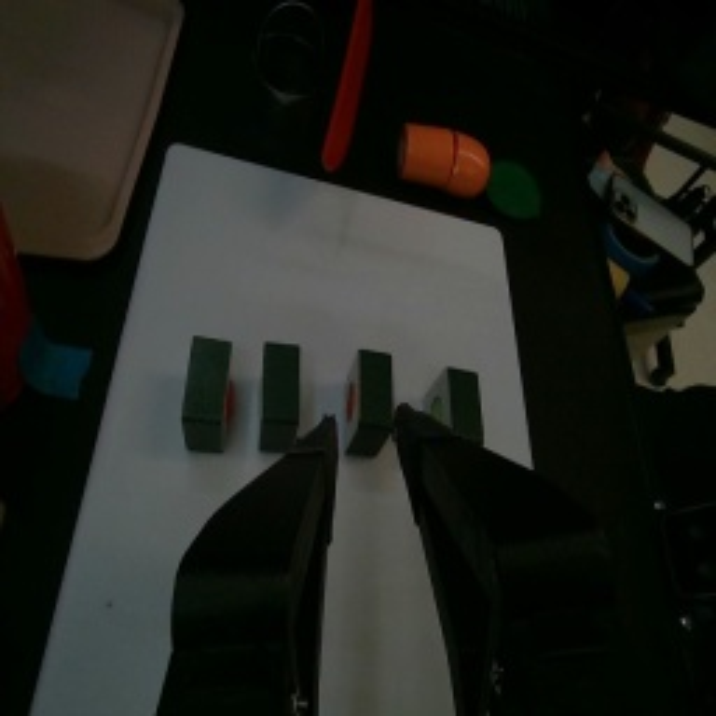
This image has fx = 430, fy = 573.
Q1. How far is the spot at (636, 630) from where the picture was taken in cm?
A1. 25.6

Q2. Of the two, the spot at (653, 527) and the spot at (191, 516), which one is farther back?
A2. spot at (653, 527)

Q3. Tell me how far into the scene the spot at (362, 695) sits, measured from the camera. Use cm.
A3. 21.2

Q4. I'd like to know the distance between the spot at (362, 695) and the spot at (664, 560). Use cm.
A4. 20.7

